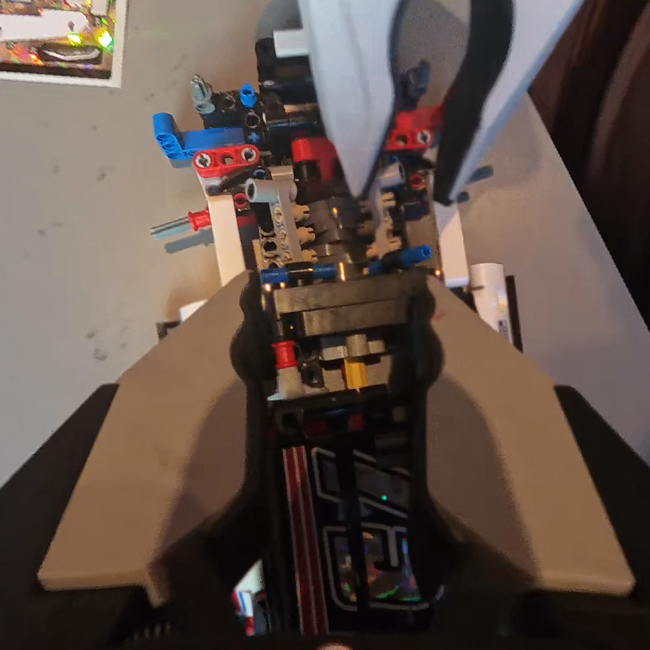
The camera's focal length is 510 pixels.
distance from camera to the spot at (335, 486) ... 5 in
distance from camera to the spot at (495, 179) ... 8 in
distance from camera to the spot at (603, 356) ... 8 in
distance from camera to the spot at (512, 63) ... 4 in
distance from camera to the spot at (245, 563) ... 3 in
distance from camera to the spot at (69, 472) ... 3 in
